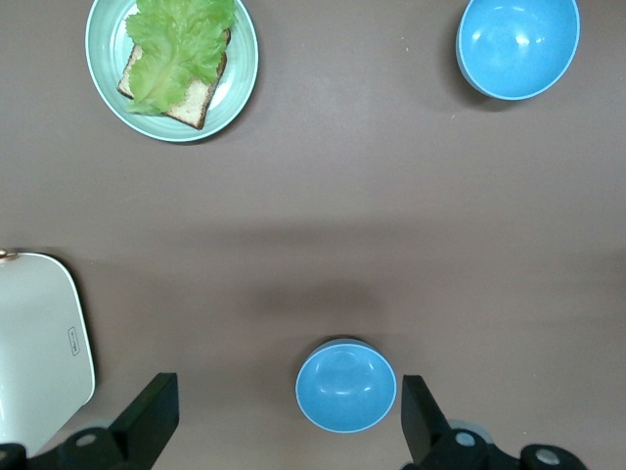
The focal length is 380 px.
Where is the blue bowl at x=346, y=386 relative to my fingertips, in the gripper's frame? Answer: Right 5.4 centimeters; down 18.4 centimeters; forward 37.0 centimeters.
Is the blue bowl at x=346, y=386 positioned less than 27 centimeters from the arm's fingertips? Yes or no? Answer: No.
